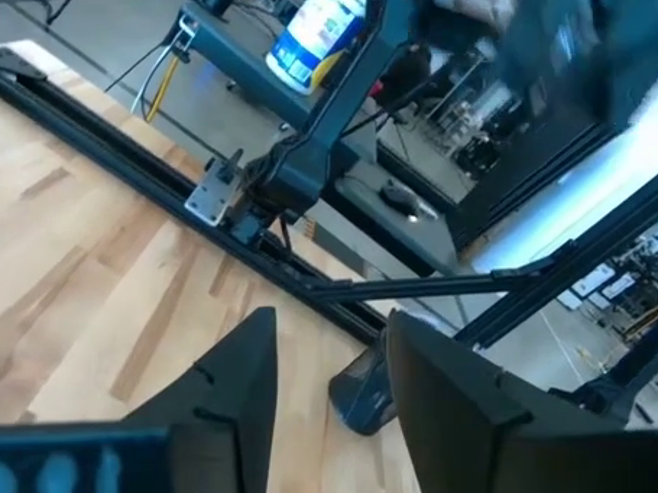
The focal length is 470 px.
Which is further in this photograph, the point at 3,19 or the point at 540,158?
the point at 540,158

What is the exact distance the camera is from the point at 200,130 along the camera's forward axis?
8.988 feet

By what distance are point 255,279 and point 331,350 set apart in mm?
139

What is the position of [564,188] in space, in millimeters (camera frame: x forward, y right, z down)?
(3834, 1858, -457)

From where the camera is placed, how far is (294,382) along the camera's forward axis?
530 mm

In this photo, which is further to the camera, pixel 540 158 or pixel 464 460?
pixel 540 158

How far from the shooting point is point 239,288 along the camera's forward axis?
584 mm

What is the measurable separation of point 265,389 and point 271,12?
1.13 meters

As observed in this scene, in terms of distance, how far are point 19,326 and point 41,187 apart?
182 mm

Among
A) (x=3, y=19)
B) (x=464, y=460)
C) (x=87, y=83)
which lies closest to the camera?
(x=464, y=460)

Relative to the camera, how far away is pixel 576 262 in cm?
59.9

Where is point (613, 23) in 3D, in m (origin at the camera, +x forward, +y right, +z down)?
(0.205, 0.120, -0.094)

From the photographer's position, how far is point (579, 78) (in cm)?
20.8

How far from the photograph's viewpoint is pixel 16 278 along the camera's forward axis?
0.38 m

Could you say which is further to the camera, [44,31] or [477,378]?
[44,31]

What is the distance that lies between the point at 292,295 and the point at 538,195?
3.74m

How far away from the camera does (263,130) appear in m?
3.42

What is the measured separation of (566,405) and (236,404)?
45mm

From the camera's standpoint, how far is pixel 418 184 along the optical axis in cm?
125.2

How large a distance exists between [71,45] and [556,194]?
358.0cm

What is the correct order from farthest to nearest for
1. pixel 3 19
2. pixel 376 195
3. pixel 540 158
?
1. pixel 540 158
2. pixel 3 19
3. pixel 376 195

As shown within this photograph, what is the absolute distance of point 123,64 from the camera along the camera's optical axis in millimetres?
2759

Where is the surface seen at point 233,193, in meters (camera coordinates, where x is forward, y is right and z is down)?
(0.691, -0.143, -0.079)
